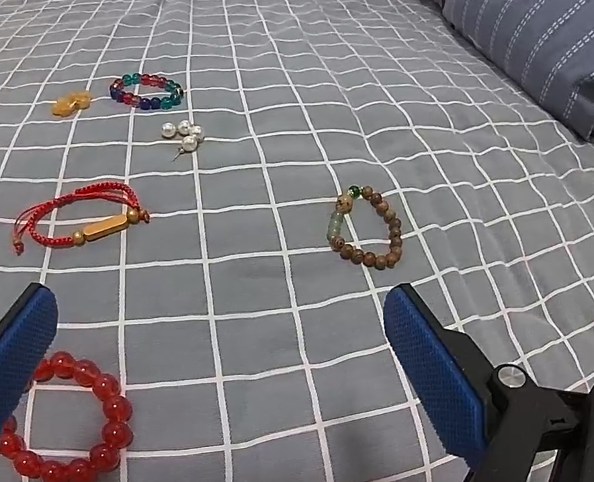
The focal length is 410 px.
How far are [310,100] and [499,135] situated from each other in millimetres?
193

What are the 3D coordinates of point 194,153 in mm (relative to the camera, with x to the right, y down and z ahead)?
(-76, -65, 293)

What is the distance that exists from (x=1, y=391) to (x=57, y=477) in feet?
0.381

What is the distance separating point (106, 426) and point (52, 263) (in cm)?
10.7

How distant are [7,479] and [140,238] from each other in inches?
6.50

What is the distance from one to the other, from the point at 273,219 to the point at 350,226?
53mm

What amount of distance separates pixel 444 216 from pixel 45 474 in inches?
11.66

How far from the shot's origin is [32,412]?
161 millimetres

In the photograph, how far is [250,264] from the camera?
24.5 cm

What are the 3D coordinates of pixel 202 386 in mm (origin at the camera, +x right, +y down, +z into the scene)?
(-45, 75, 195)

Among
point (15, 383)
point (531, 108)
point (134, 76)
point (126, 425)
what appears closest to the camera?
point (15, 383)

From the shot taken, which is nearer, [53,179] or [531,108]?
[53,179]

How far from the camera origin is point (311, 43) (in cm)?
45.2

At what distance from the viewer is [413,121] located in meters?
0.357

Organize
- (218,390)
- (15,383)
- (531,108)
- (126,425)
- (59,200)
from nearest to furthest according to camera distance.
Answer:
(15,383) < (126,425) < (218,390) < (59,200) < (531,108)

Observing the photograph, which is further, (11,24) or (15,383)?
(11,24)

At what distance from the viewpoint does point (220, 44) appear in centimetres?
42.2

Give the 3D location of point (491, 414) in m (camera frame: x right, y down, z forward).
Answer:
(0.040, 0.035, 0.070)

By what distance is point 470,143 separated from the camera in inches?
13.79

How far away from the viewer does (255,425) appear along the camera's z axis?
0.612ft

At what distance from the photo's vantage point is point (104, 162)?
268 millimetres

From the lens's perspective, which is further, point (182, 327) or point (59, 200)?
point (59, 200)

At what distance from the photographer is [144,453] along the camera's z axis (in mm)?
166
